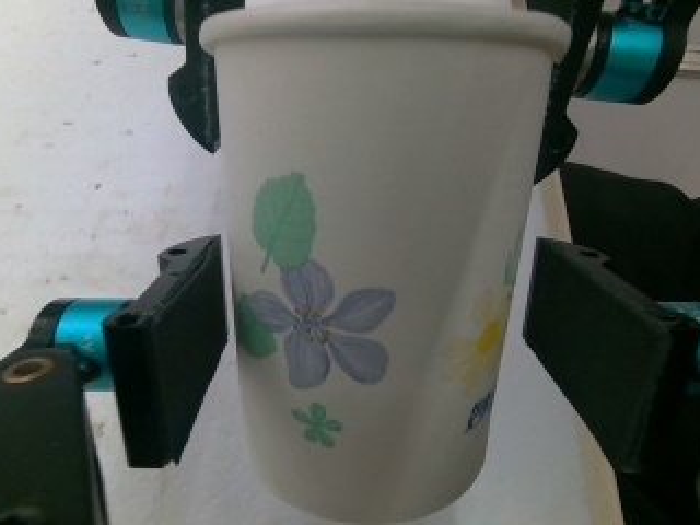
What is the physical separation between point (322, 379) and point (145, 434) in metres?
0.028

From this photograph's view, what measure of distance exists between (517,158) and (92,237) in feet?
0.630

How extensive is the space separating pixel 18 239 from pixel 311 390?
0.191 metres

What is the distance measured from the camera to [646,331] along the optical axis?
2.65 inches

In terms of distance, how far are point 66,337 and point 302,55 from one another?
5.2 cm

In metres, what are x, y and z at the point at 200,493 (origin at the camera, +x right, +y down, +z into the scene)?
(-0.050, 0.077, 0.157)

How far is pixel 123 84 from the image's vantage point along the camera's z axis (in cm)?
24.0

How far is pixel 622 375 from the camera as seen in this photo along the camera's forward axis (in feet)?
0.240

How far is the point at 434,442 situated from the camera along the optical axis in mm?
74

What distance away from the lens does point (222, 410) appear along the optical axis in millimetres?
168

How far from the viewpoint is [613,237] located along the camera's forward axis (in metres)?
0.316

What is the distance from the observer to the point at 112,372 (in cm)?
6.6

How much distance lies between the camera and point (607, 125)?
3.284 ft

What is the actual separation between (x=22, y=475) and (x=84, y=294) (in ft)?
0.534

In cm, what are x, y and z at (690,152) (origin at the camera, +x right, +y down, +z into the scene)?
(68.2, -22.2, 96.8)

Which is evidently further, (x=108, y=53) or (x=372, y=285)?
(x=108, y=53)

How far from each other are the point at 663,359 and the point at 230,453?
0.454ft

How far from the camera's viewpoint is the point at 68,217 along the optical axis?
20.4cm

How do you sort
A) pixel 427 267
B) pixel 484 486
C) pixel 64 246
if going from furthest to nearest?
pixel 64 246
pixel 484 486
pixel 427 267

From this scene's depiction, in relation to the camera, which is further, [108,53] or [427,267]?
[108,53]

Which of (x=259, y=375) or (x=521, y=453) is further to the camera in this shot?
(x=521, y=453)

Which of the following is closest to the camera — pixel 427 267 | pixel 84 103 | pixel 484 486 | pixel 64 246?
pixel 427 267

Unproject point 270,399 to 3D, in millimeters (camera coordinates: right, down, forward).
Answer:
(-13, 22, 76)
